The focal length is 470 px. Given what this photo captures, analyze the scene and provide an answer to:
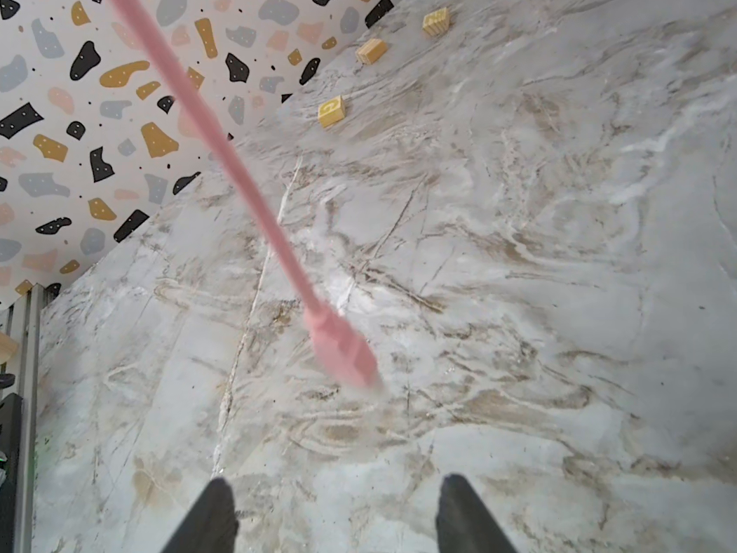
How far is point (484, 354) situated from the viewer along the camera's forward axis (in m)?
0.290

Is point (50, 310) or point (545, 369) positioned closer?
point (545, 369)

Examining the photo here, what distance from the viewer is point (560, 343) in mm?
275

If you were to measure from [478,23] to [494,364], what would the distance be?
16.05 inches

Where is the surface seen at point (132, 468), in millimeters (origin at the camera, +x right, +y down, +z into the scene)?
(-179, 134, 359)

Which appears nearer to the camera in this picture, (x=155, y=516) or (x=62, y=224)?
(x=155, y=516)

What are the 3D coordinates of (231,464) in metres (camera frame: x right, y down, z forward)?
(-0.092, 0.116, 0.322)

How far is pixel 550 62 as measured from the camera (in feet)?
1.401

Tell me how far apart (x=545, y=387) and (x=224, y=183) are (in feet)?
1.460

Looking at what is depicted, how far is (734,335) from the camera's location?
241 mm

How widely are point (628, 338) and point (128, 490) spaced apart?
1.123 feet

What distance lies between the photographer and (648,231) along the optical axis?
29.2 centimetres

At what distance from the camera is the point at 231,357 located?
1.253 feet

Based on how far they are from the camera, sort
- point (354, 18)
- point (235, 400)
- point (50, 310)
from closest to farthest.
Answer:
point (235, 400) → point (50, 310) → point (354, 18)

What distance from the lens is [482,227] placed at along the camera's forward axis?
0.348 m

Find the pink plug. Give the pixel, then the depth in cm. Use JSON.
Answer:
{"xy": [341, 349], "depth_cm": 33.5}

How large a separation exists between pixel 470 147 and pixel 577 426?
0.235 m

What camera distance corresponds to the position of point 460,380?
0.287m
